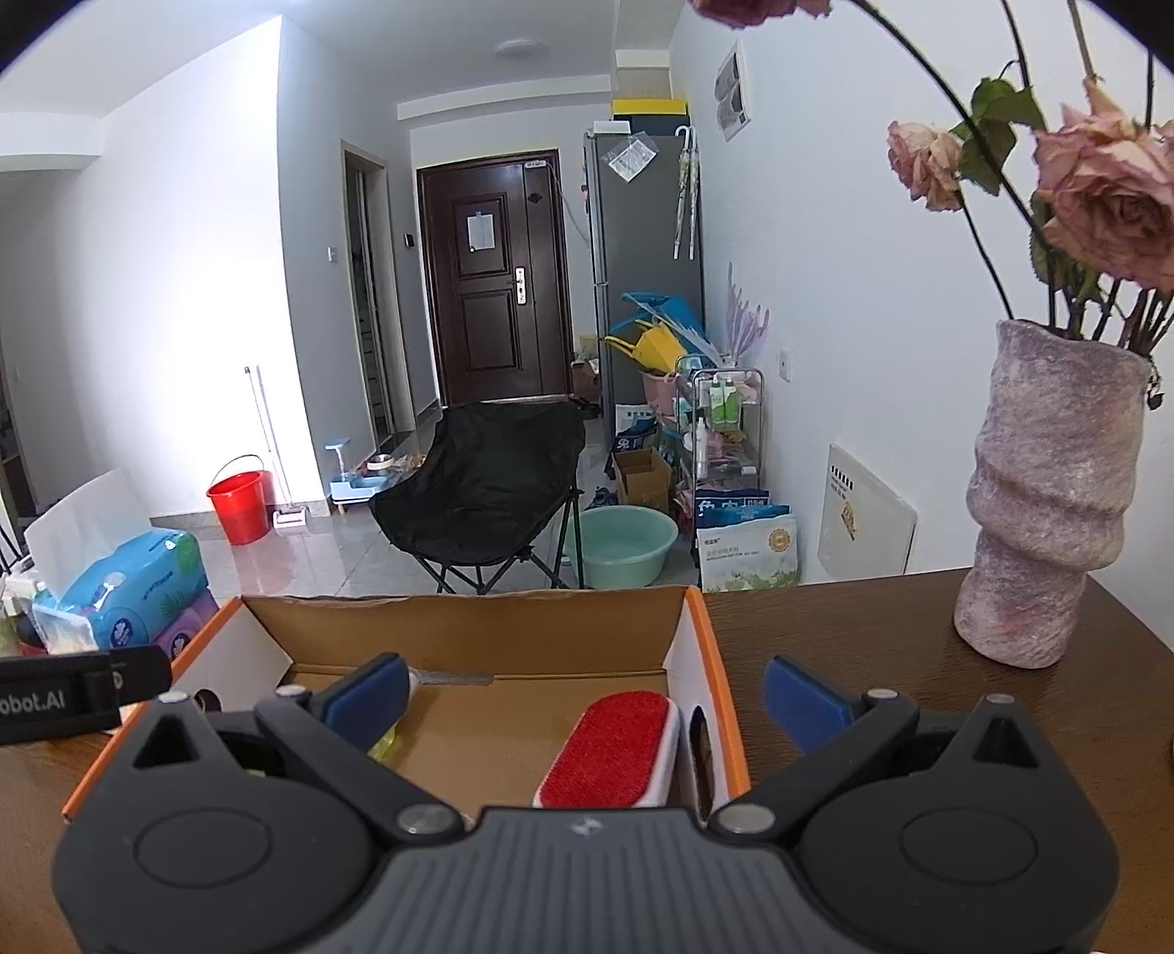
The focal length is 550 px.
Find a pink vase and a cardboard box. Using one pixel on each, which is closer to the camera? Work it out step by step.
Pink vase: at (1054, 481), depth: about 24.5 cm
Cardboard box: at (646, 475), depth: about 206.4 cm
Compare the depths: 24.5 < 206.4
Closer to the camera: pink vase
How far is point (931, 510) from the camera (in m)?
0.844
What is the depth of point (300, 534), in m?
2.440
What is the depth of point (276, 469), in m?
2.462
